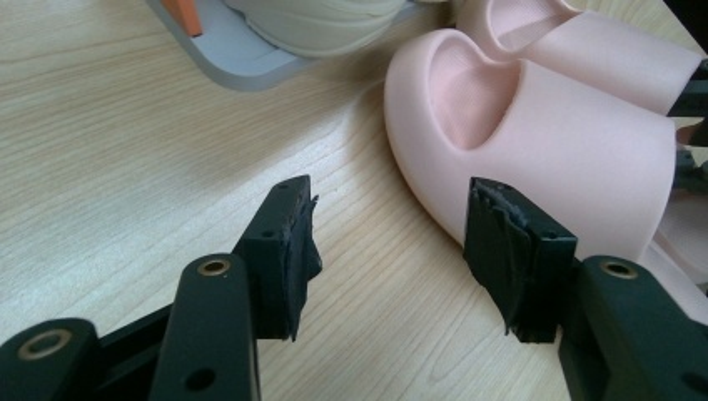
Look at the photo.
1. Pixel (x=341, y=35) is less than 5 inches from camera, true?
no
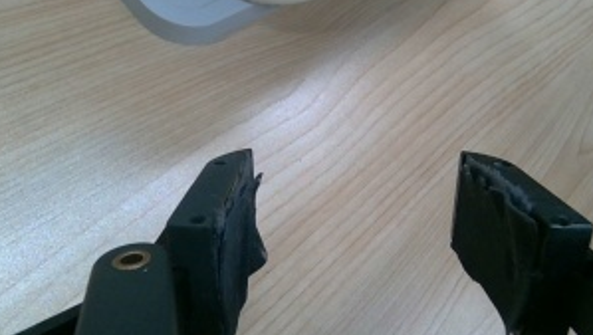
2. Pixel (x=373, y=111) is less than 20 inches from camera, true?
yes
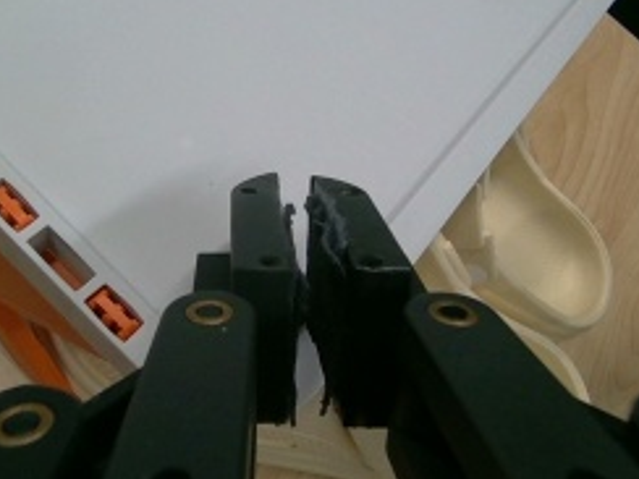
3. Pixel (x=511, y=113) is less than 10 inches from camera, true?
yes
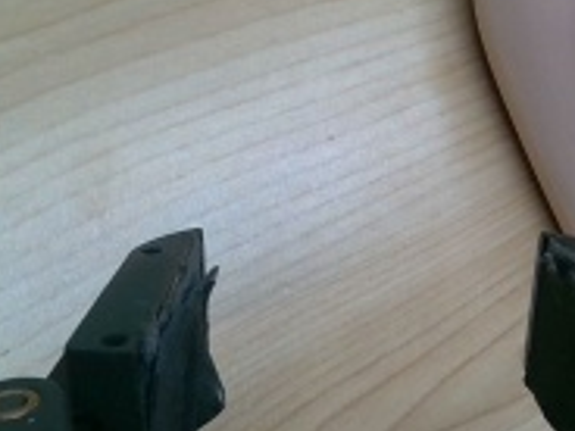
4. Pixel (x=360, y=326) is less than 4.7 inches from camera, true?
no
